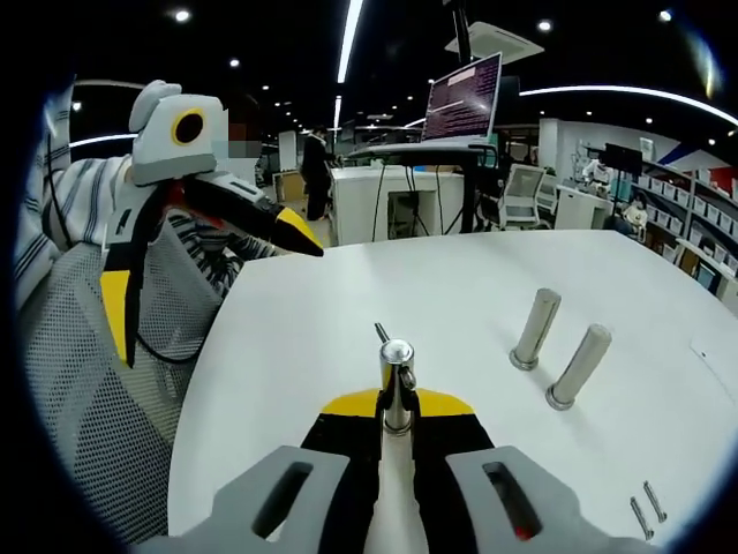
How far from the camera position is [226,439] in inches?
4.41

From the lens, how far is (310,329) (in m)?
0.218

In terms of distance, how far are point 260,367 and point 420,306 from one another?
0.538 ft

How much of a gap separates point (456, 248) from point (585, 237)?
0.444m

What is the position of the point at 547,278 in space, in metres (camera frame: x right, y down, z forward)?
(0.233, -0.005, 0.295)

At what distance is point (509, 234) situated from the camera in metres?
0.463

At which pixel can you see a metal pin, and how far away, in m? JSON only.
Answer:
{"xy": [398, 374], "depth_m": 0.096}

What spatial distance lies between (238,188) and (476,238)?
1.319 feet

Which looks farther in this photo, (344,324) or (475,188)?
(475,188)

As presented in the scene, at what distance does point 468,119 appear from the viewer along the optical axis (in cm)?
43.6

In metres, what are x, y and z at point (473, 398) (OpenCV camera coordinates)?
(0.061, 0.080, 0.148)

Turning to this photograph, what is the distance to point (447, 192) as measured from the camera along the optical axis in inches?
67.17

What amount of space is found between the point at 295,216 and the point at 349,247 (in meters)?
0.214

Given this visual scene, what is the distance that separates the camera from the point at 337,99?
13.367ft

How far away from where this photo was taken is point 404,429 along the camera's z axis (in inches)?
5.03

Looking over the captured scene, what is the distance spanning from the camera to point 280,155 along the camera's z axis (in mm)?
4675

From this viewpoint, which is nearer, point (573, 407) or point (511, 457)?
point (511, 457)

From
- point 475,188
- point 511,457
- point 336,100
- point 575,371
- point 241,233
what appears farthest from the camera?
point 336,100
